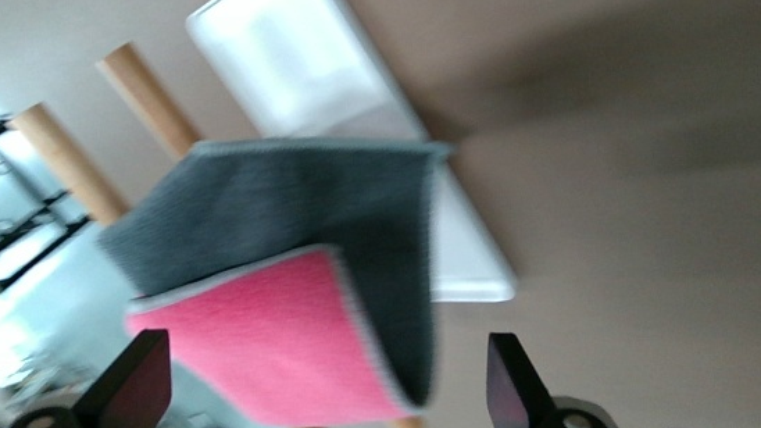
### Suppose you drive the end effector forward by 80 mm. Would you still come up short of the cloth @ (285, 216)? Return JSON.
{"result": false}

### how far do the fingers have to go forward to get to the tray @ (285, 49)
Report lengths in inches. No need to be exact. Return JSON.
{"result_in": 6}

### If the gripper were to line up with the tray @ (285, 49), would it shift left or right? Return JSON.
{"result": "left"}

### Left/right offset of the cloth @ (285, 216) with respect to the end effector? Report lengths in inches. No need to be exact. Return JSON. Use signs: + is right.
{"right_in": -1}

